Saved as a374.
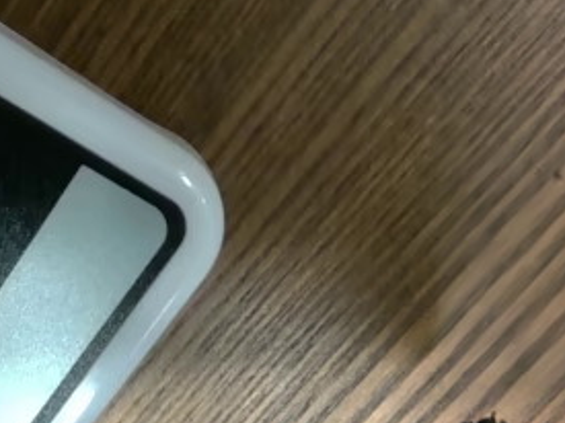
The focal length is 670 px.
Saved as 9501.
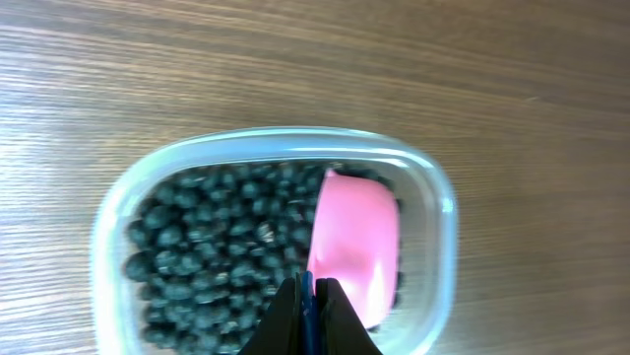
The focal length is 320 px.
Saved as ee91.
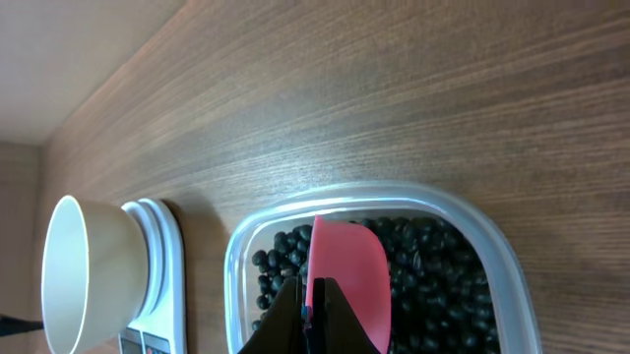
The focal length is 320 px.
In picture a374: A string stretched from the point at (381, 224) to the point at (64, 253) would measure 2 inches.
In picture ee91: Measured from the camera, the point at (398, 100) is 8 inches away.
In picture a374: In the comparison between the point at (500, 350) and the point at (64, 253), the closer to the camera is the point at (64, 253).
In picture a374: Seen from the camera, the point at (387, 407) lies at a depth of 5 inches.
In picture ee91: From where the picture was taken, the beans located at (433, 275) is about 7 inches away.
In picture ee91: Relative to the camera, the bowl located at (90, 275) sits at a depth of 11 inches.
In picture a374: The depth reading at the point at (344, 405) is 5 inches.
